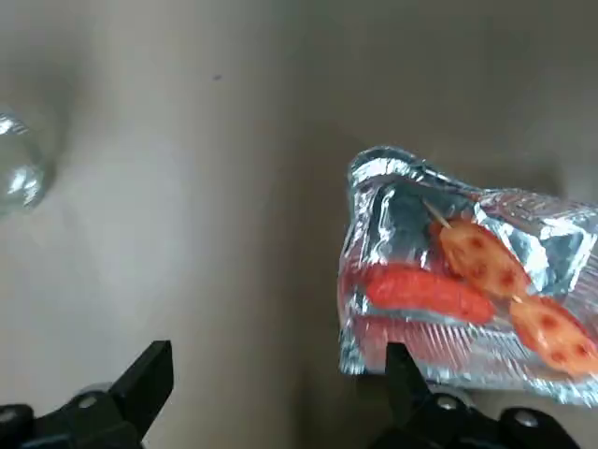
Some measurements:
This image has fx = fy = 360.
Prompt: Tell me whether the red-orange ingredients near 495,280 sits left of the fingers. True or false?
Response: False

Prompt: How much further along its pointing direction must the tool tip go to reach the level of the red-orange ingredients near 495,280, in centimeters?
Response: 8.6 cm

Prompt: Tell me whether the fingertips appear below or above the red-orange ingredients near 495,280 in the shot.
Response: Below

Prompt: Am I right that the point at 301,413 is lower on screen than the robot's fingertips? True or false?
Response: True

